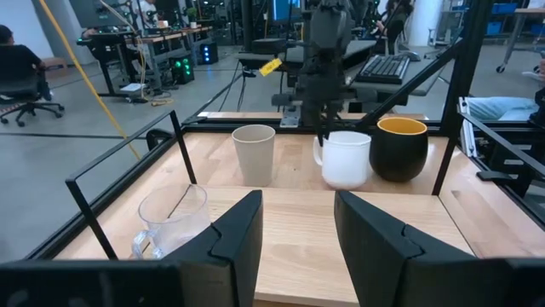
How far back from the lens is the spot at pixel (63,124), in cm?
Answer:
Roughly 338 cm.
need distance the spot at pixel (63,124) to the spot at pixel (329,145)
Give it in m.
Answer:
About 3.98 m apart.
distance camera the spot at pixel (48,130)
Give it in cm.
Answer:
Depth: 322 cm.
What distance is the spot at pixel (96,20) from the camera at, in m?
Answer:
Depth: 3.53 m.
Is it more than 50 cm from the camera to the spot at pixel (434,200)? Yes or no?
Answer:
No
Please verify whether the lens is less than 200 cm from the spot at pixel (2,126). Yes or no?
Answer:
No
